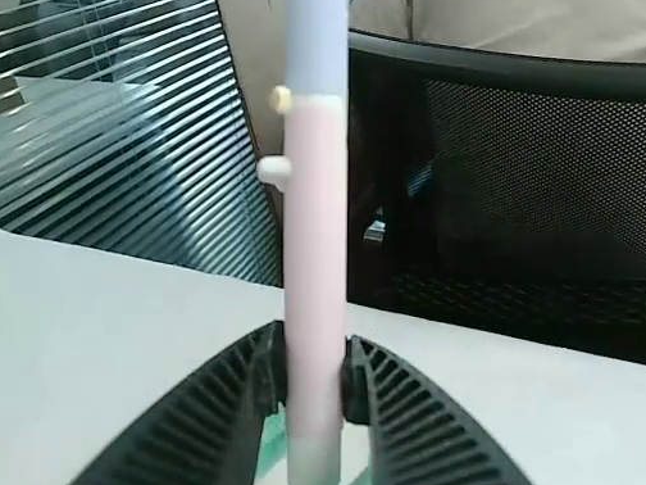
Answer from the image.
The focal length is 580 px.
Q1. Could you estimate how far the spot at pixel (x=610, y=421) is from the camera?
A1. 35.5 centimetres.

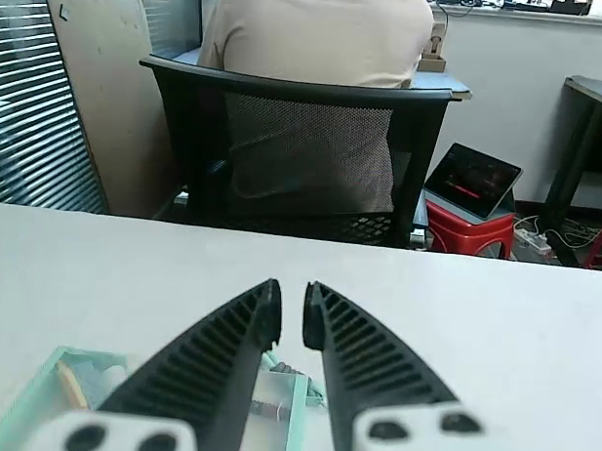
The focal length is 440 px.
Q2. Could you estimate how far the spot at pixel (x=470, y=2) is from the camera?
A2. 187.5 centimetres.

